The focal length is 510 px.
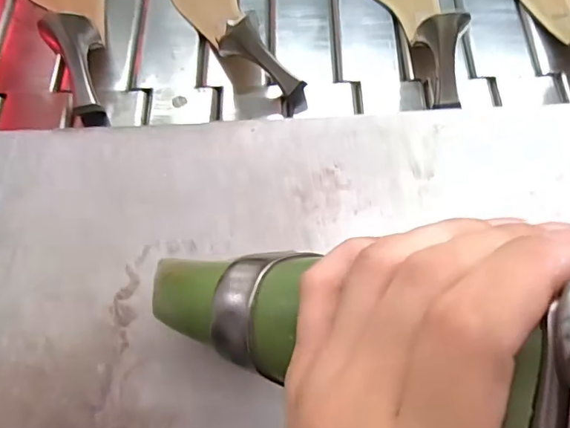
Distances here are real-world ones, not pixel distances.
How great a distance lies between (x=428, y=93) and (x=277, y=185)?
19.1 cm

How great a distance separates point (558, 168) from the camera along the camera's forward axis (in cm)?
36.4

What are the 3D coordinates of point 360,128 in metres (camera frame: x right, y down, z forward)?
(0.058, -0.065, 0.380)

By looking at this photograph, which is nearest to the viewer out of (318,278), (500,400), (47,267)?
(500,400)

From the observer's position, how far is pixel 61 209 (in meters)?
0.36

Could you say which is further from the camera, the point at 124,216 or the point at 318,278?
the point at 124,216

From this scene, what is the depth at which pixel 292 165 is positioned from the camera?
0.37m

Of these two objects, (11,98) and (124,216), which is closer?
(124,216)

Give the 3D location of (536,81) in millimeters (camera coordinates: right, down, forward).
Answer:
(239, -126, 461)

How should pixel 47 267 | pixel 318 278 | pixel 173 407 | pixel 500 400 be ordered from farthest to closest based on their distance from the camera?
1. pixel 47 267
2. pixel 173 407
3. pixel 318 278
4. pixel 500 400

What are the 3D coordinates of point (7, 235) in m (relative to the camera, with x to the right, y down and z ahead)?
(-0.184, 0.014, 0.355)

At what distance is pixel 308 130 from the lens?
0.38 meters

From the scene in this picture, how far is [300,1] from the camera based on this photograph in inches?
20.15

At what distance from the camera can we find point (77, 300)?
13.17 inches

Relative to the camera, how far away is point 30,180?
37.1cm

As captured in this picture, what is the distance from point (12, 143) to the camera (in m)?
0.39

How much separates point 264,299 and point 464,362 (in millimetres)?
107

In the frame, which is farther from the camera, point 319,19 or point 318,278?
point 319,19

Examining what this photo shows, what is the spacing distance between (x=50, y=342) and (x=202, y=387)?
0.325 feet

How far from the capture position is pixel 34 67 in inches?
19.80

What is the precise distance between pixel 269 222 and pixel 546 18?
1.164 ft

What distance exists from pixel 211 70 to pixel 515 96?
0.28m

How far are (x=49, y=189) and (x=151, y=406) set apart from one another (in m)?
0.17
